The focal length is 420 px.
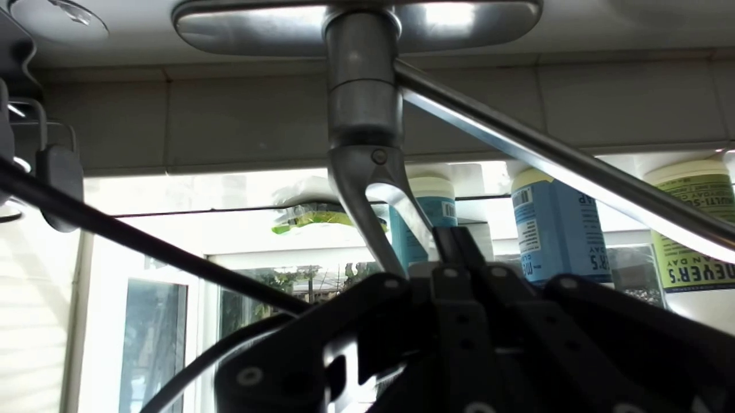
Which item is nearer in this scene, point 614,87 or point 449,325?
point 449,325

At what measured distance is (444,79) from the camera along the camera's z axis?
34.8 cm

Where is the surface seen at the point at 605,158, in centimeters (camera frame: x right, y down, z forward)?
(19.4, -4.1, 34.8)

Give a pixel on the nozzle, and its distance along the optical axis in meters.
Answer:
(551,144), 0.239 meters

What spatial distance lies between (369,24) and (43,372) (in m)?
0.44

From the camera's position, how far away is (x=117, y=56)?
315 millimetres

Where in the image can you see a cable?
(144, 241)

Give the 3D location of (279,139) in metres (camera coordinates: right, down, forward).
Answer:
(-0.073, -0.055, 0.335)

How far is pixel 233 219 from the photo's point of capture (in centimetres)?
46.3

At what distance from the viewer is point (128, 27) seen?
0.939ft

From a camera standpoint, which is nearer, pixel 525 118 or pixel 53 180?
pixel 53 180

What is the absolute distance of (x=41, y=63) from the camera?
1.050ft

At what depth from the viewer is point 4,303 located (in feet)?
1.16

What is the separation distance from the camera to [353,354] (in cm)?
10.4

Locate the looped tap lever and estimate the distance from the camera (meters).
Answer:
(350, 195), 0.240 meters

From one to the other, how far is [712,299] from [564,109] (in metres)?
0.20

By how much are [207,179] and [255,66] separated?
99mm

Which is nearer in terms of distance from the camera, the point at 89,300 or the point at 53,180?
the point at 53,180

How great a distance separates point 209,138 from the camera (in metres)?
0.34

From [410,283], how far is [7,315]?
15.76 inches
